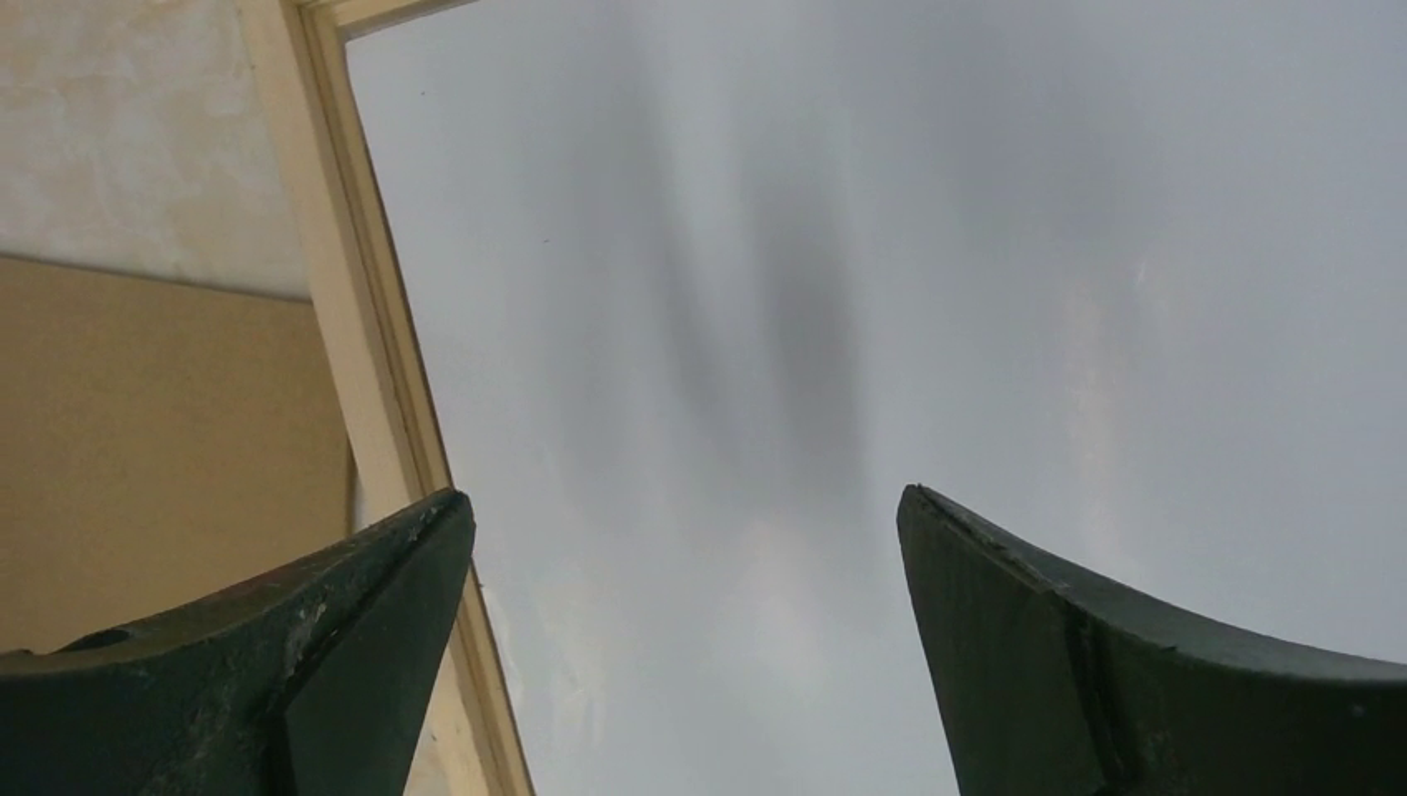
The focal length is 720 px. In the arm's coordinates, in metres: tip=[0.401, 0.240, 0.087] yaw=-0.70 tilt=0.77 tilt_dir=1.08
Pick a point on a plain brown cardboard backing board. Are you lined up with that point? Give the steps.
Plain brown cardboard backing board: at (178, 456)
Going straight down, the gripper lands at: (731, 446)
Error right in the image ≈ -0.190 m
Error up in the image ≈ -0.010 m
Image right, in the arm's axes = (cos(yaw), sin(yaw)) = (cos(-0.70), sin(-0.70)) = (0.765, -0.644)
Image up, in the arm's axes = (-sin(yaw), cos(yaw)) = (0.644, 0.765)
Move = error right × image right + error up × image up = -0.190 × (0.765, -0.644) + (-0.010) × (0.644, 0.765) = (-0.152, 0.115) m
New position = tip + move = (0.401, 0.240) + (-0.152, 0.115) = (0.249, 0.355) m
Distance to move = √((-0.152)² + 0.115²) = 0.191 m
Lined up (within 0.02 m)? 0.191 ≥ 0.02, so no
